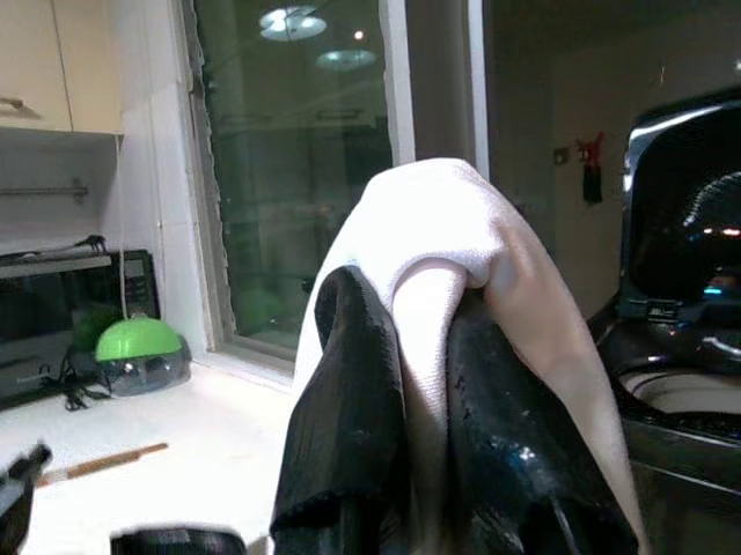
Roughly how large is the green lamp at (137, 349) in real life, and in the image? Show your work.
True size ~ 16.1 cm
Endpoints: (130, 320), (149, 391)
Size in pixels = sqrt((149 - 130)**2 + (391 - 320)**2) = 73 px
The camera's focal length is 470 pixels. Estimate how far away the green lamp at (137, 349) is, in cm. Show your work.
Distance from the camera = focal length * true size / size in pixels = 470 * 16.1 / 73 = 103.7 cm
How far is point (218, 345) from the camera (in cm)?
106.8
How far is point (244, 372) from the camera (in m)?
0.943
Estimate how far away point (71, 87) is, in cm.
120.2
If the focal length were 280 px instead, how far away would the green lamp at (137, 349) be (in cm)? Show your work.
Distance from the camera = focal length * true size / size in pixels = 280 * 16.1 / 73 = 61.8 cm
